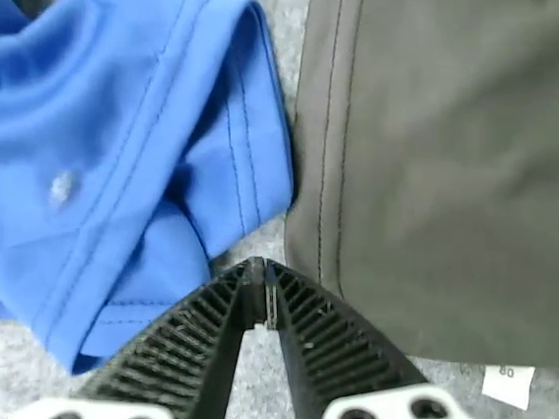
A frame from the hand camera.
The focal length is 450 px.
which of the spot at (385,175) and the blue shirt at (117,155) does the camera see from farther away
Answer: spot at (385,175)
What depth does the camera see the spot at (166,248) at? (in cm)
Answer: 13.9
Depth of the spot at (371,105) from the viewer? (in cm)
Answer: 15.6
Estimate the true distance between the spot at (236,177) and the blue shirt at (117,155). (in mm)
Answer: 37
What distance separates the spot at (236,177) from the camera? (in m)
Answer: 0.135
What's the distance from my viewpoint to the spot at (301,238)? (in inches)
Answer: 6.2
